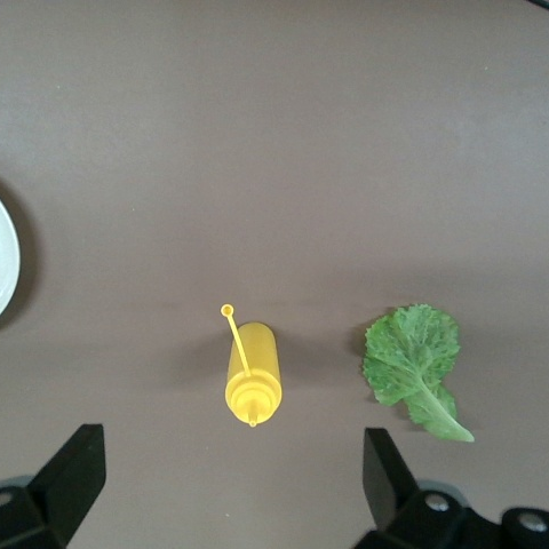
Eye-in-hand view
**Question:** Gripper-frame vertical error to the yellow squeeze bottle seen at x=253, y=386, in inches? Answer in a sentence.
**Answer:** The TCP, moving up or down in the gripper's own frame to center on the yellow squeeze bottle seen at x=253, y=386, needs to go 2.1 inches down.

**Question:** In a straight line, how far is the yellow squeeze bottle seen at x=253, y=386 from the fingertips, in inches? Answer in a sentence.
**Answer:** The yellow squeeze bottle seen at x=253, y=386 sits 7.9 inches from the gripper's fingertips.

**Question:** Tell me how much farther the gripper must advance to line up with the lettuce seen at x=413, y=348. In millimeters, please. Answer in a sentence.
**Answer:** Measured along the approach axis, the fingertips are short of the lettuce seen at x=413, y=348 by 324 millimeters.

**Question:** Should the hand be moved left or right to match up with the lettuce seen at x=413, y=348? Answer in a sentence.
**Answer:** For alignment with the lettuce seen at x=413, y=348, the direction of travel is right.

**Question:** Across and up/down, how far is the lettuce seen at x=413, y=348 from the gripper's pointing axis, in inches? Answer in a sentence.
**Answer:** Aligning the claw with the lettuce seen at x=413, y=348 in the gripper's frame takes 7.0 inches right and 2.3 inches down.

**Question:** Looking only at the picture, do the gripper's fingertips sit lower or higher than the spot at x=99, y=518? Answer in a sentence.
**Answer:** In the picture, the gripper's fingertips appear higher than the spot at x=99, y=518.

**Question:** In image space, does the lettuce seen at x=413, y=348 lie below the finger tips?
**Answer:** No.

